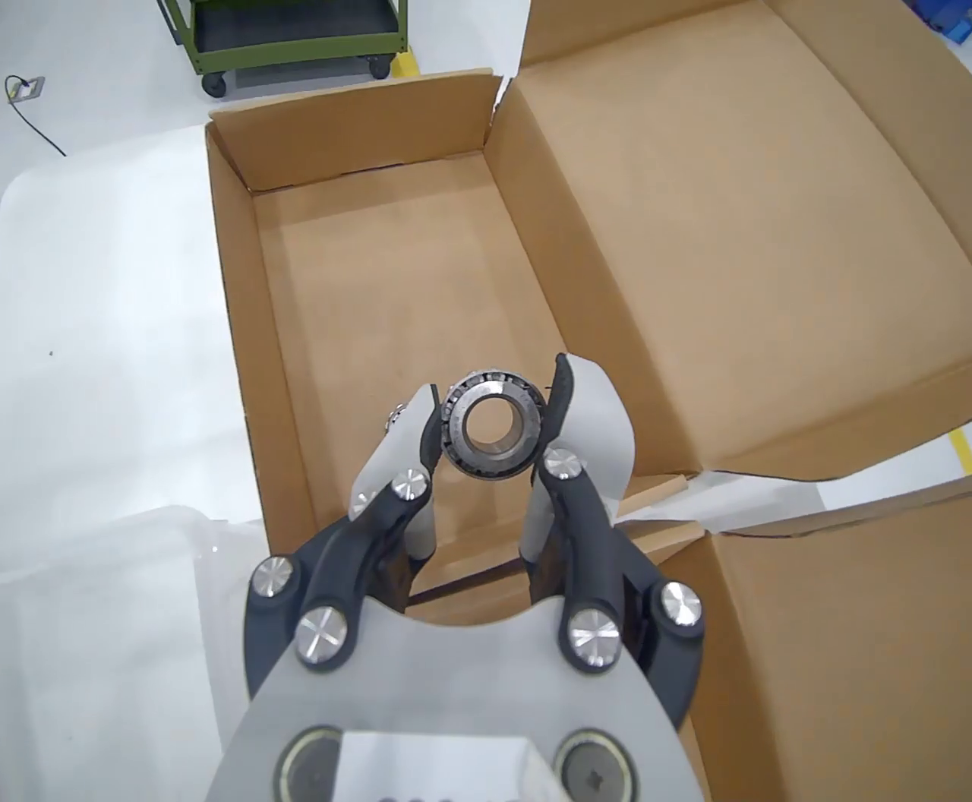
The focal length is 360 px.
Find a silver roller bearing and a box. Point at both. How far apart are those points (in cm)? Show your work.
Silver roller bearing: at (504, 458), depth ≈ 12.1 cm
Box: at (727, 204), depth ≈ 21.1 cm
Gap across the image ≈ 19.7 cm
Depth gap = 21.1 − 12.1 = 9.0 cm
Total distance = √(gap across the image² + depth gap²) = √(19.7² + 9.0²) = 21.7 cm
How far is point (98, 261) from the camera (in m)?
0.260
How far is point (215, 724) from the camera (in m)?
0.187
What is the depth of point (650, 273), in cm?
21.1
